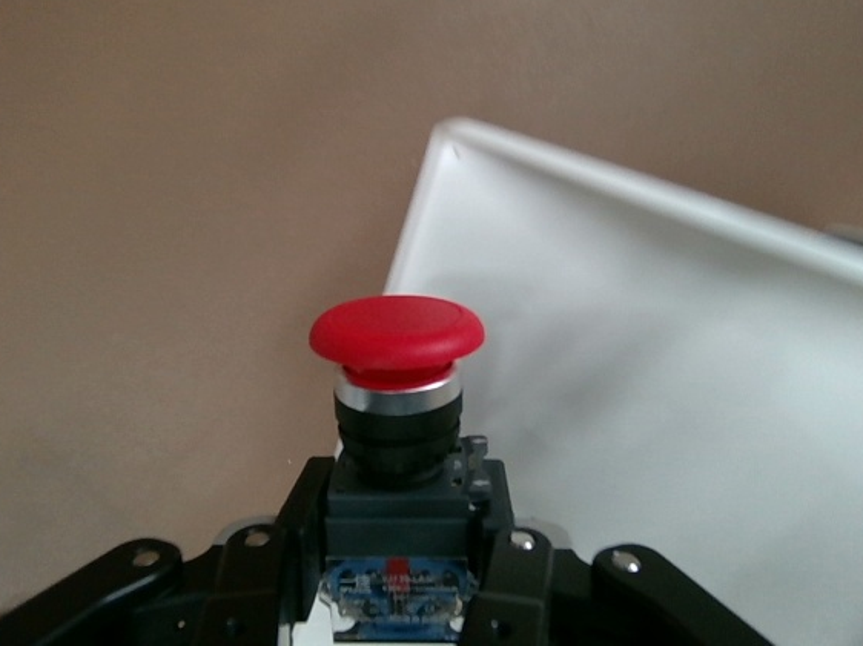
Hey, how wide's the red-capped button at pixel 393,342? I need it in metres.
0.037 metres.
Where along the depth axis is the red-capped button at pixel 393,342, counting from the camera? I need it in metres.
0.125 metres.
